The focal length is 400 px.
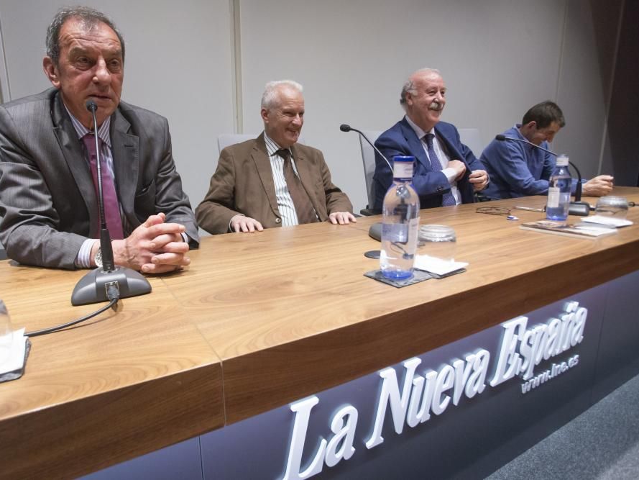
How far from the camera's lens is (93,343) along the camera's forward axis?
554 millimetres

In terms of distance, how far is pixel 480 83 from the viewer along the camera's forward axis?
386cm

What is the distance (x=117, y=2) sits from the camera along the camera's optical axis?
2153 mm

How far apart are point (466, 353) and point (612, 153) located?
5.98 metres

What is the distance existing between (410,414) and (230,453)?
1.28ft

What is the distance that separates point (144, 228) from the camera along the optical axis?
851 millimetres

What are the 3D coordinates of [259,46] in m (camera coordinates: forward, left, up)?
(2.62, 0.40, 1.27)

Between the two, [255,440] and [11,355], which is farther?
[255,440]

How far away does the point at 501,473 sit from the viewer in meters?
1.17

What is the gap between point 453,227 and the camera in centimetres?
145

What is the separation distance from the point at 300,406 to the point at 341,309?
0.18 m

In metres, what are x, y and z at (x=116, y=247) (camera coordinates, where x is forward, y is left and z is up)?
(0.87, 0.45, -0.02)

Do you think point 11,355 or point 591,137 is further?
point 591,137

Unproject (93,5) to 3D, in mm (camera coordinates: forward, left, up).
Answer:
(2090, 1199, 1243)

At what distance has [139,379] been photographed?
47cm

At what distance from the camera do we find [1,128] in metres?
1.00

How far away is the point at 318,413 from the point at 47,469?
0.42 meters

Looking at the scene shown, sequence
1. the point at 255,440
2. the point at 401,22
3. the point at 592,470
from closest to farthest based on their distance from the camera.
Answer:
1. the point at 255,440
2. the point at 592,470
3. the point at 401,22

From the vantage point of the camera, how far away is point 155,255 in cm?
85

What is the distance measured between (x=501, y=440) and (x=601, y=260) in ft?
1.89

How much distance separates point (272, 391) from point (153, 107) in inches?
88.8

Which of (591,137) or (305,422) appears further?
(591,137)

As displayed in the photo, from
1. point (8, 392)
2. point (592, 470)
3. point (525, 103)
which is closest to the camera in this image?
point (8, 392)
